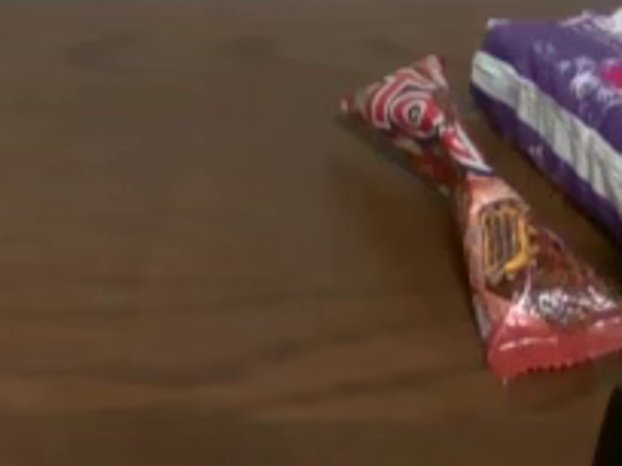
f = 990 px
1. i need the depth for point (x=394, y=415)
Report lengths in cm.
~33.9 centimeters
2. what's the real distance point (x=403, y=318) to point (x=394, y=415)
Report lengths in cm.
~4.9 centimeters
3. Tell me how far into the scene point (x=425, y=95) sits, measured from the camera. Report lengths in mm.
~434 millimeters
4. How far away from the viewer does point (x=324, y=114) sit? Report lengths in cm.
~49.2 centimeters
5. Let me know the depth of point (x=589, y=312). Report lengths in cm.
~36.9 centimeters
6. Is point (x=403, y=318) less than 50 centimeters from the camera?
Yes
